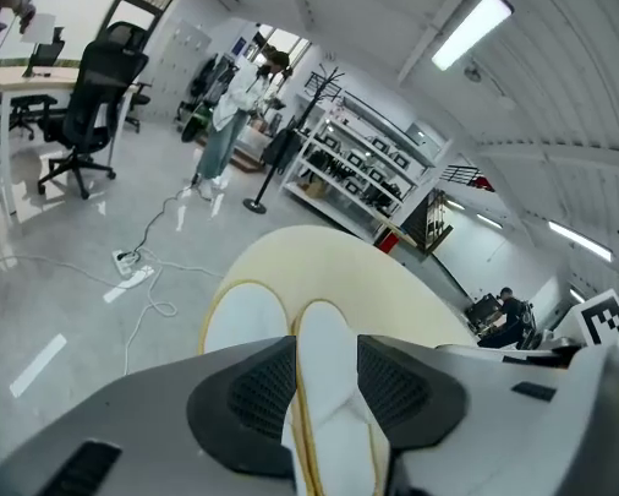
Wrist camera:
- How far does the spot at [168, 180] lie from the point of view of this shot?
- From the viewpoint of this photo, the spot at [168, 180] is 1.73 meters away.
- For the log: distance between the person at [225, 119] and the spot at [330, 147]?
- In the real scene, the person at [225, 119] and the spot at [330, 147] are separated by 1.91 meters, point to point.
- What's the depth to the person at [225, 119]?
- From where the picture was taken, the person at [225, 119] is about 1.48 meters away.
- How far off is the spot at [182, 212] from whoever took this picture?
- Measured from the camera, the spot at [182, 212] is 1.52 meters away.
